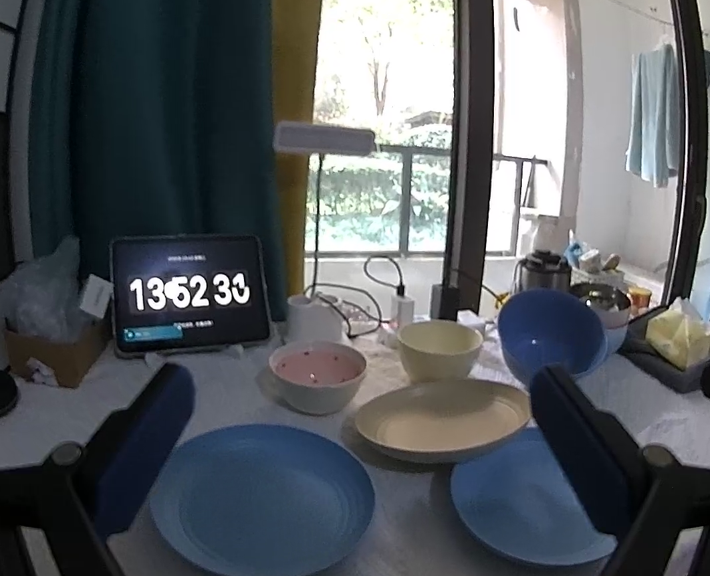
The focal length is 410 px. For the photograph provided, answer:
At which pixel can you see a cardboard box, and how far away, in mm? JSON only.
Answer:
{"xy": [51, 349], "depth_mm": 406}

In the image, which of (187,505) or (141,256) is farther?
(141,256)

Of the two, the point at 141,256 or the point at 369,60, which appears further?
the point at 369,60

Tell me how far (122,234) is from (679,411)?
2.891 feet

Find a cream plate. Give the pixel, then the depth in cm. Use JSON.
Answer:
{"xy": [443, 420], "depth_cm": 46.2}

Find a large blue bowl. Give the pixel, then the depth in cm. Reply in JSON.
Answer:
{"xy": [550, 333], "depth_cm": 55.7}

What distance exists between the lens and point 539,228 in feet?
7.56

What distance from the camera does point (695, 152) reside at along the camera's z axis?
875mm

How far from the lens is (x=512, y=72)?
6.732 ft

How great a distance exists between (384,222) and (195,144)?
5.758ft

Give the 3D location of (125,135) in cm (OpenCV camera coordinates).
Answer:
(-36.0, -23.1, 53.1)

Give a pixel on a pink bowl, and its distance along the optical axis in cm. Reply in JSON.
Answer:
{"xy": [318, 373], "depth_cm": 52.8}

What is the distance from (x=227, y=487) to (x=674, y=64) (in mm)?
2241

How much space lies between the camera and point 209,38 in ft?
1.70

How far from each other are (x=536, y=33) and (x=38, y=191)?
2597 millimetres

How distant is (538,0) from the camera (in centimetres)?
187.4

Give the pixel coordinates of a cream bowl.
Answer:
(440, 349)

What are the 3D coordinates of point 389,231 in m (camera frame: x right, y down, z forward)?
(0.199, -0.322, 2.310)

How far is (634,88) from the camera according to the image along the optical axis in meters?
1.60

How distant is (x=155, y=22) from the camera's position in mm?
482

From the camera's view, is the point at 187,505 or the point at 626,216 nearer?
the point at 187,505

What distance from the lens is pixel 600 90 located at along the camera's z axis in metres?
2.07
